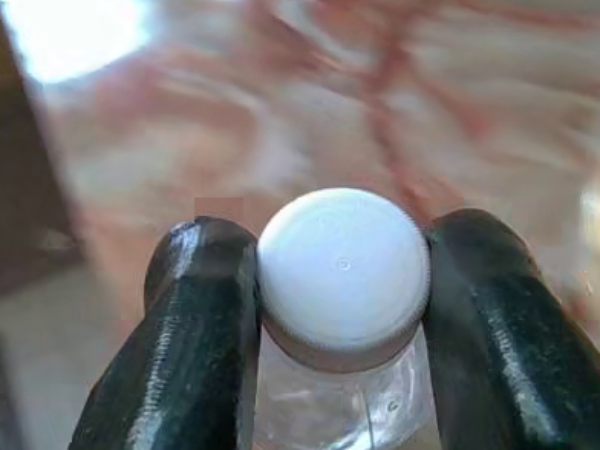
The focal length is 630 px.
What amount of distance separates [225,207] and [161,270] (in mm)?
180

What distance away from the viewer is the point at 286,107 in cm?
28.8

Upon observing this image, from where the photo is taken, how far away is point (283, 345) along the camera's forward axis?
0.312 ft

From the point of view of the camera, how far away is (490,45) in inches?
11.69

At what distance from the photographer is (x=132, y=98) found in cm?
30.2

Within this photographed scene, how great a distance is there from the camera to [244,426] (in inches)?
2.59

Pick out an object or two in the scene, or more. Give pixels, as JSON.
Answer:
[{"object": "small clear water bottle", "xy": [339, 409]}]

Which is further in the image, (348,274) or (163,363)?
(348,274)

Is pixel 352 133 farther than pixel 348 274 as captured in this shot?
Yes

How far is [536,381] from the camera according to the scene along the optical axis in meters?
0.062

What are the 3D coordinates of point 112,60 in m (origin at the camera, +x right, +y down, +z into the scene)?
(-0.096, -0.084, 0.316)

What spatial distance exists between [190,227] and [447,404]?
45mm

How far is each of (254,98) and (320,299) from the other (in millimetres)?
215

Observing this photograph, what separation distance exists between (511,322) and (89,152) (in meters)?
0.255

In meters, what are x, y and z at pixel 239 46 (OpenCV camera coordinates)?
(-0.030, -0.089, 0.311)

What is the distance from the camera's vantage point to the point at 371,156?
27.0cm

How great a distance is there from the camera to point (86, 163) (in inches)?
11.22

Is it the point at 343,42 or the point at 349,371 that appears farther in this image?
the point at 343,42
